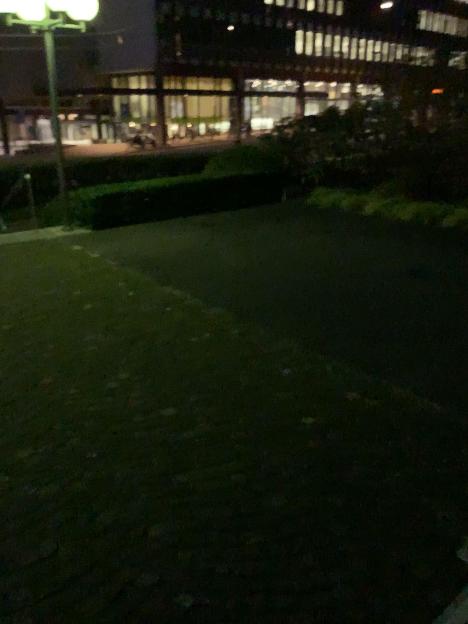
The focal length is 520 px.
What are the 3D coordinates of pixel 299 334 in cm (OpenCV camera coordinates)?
(62, 27, 484)

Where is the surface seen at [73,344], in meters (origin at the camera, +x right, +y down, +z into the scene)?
(-1.40, 0.34, 4.59)

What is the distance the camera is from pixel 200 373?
4.09 m

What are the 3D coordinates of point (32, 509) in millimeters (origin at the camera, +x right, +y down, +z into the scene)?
(-1038, 1053, 2697)

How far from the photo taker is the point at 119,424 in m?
3.41

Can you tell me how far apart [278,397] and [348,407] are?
0.50 m

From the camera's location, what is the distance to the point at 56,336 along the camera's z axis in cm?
475

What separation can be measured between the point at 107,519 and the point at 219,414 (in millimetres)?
1101

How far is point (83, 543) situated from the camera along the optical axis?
249 centimetres

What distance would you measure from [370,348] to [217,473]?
2.12 meters

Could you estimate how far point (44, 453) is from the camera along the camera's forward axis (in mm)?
3123

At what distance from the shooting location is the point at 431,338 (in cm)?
468

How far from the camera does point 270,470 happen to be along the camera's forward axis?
2.97 m

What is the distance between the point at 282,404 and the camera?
3645mm

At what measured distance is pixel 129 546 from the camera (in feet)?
8.08

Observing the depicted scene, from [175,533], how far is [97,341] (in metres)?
2.42
